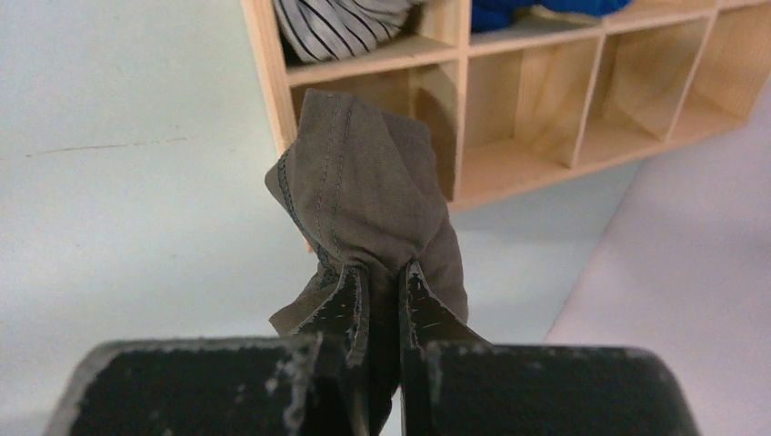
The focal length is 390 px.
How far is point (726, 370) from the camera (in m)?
0.269
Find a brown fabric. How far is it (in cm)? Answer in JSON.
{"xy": [352, 182], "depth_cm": 12.6}
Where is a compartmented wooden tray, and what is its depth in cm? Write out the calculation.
Position in the image: (550, 99)
Opposite edges: (506, 29), (506, 195)
Size in the image = 195 - 29 = 166 px
Actual size ≈ 8.3 cm
Depth = focal length × actual size / size in the image = 390 × 8.3 / 166 = 19.5 cm
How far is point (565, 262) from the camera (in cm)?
36.3
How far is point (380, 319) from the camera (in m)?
0.089
